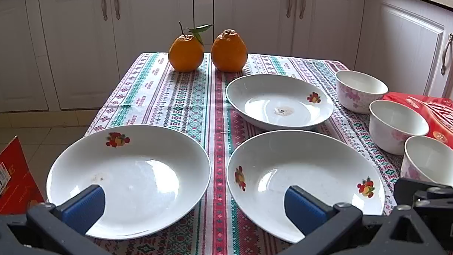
Is a left pan the correct fix for the plate at (152, 171) being off-centre?
Answer:
yes
If the robot grabbed at the view's centre and missed the plate at (152, 171), which way should the next attempt move, left or right?
Answer:
left
